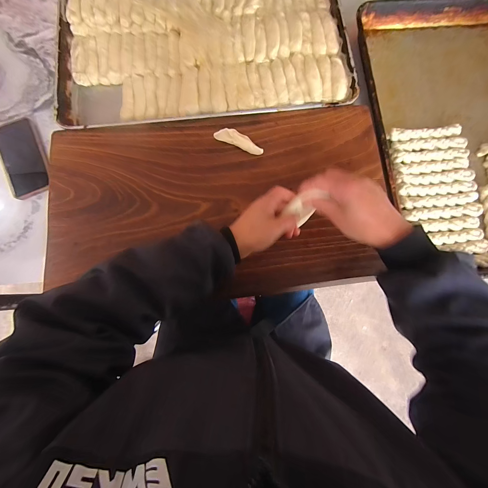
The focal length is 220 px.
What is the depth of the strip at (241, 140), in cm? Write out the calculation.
Opposite edges: (214, 132), (263, 153)
Physical span ≈ 9.7 cm
Span in the image = sqrt((263 - 214)^2 + (153 - 132)^2) = 53 px
Distance = focal length * physical span / span in the image = 220 * 9.7 / 53 = 40.3 cm
